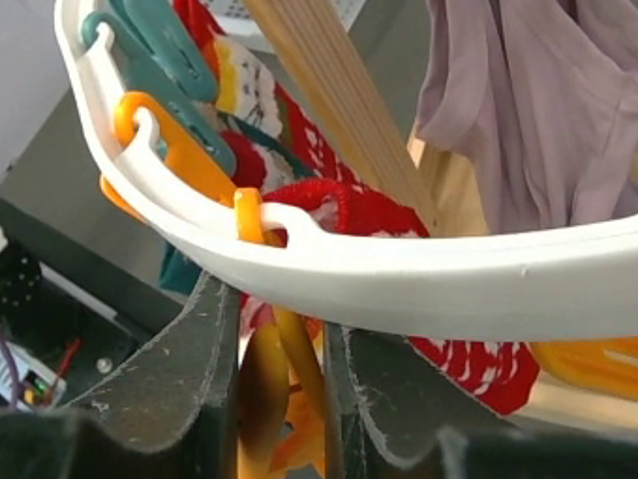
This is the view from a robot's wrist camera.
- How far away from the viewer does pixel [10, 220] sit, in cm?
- 86.6 cm.
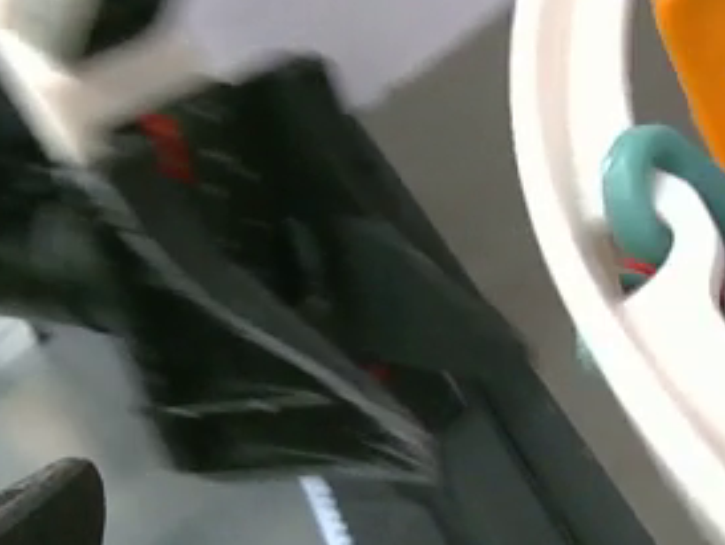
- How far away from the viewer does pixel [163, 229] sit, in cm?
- 28.2 cm.
